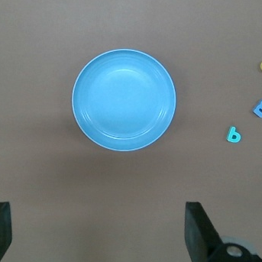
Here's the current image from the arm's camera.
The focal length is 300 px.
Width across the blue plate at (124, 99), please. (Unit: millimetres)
199 millimetres

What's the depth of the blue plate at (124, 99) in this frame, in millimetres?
582 millimetres

